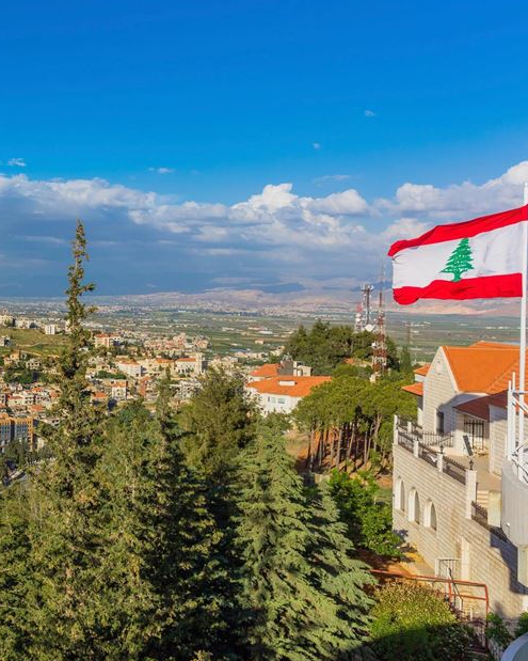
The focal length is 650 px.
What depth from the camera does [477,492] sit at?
14575 millimetres

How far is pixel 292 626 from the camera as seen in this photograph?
37.8ft

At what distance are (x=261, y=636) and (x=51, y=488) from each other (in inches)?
185

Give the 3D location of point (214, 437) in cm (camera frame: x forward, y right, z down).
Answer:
(2476, -186, 404)

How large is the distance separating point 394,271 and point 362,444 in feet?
84.9

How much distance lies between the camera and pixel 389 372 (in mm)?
50578

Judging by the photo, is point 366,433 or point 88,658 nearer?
point 88,658

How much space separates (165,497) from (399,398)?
2003 cm

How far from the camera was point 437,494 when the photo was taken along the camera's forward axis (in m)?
16.8

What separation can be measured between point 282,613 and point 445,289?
640cm

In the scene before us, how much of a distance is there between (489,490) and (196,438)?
11754 millimetres

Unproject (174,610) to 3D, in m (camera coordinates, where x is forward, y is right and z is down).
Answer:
(9.91, -1.36, 4.24)

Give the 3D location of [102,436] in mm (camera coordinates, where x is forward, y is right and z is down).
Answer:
(13823, -3405, 2235)

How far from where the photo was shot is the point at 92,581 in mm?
10366

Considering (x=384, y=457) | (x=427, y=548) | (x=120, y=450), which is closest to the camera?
(x=120, y=450)

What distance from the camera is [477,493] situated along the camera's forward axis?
14.5m

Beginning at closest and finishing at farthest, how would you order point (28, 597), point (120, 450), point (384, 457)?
point (28, 597)
point (120, 450)
point (384, 457)

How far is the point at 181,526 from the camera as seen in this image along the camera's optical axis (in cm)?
1133

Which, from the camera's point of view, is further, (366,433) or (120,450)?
(366,433)

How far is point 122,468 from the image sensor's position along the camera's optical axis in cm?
1273

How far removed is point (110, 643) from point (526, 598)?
23.9 feet

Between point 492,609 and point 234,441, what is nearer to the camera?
point 492,609

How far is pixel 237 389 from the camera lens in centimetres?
2786
